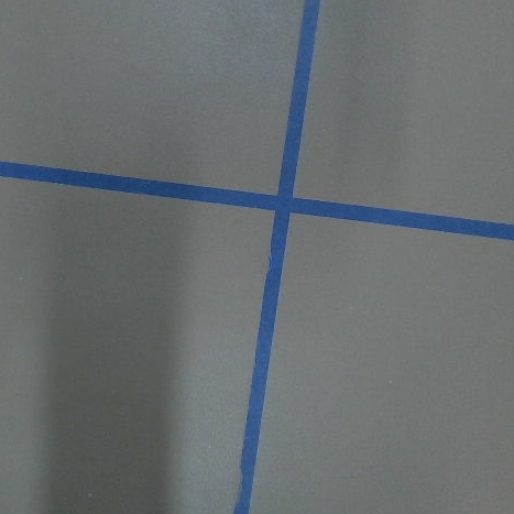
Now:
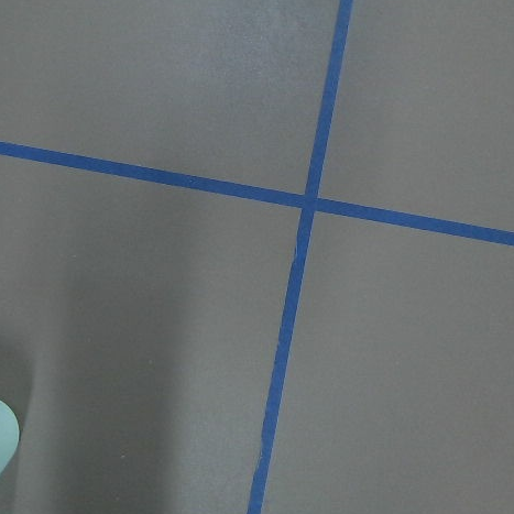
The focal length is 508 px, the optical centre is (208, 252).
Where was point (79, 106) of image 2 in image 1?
[15, 106]
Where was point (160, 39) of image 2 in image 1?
[102, 22]
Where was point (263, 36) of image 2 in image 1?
[221, 12]
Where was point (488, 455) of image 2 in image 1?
[494, 475]
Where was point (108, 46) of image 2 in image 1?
[43, 35]
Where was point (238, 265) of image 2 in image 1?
[206, 280]
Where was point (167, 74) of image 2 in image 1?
[113, 63]
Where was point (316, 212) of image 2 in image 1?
[291, 214]
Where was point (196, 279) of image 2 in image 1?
[159, 297]
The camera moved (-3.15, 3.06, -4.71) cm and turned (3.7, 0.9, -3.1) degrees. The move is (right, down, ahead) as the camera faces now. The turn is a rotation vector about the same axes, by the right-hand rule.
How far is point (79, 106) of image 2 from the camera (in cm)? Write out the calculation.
In image 1: (15, 106)
Lens distortion: small
Corrected for the turn = (15, 106) rotated by (-3.7, -0.9, 3.1) degrees = (16, 130)
Parallax in x = 16 - 79 = -63 px
Pixels from centre = 16 - 208 = -192 px
Depth = (focal length · move right - pixels from centre · move ahead) / parallax = (508 · (-3.15) - (-192) · (-4.71)) / (-63) = (-1600.2 - 904.32) / (-63) = -2504.52 / (-63) = 39.8 cm
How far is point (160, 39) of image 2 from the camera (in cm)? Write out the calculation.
In image 1: (102, 22)
Lens distortion: small
Corrected for the turn = (102, 22) rotated by (-3.7, -0.9, 3.1) degrees = (108, 54)
Parallax in x = 108 - 160 = -52 px
Pixels from centre = 108 - 208 = -100 px
Depth = (focal length · move right - pixels from centre · move ahead) / parallax = (508 · (-3.15) - (-100) · (-4.71)) / (-52) = (-1600.2 - 471) / (-52) = -2071.2 / (-52) = 39.8 cm
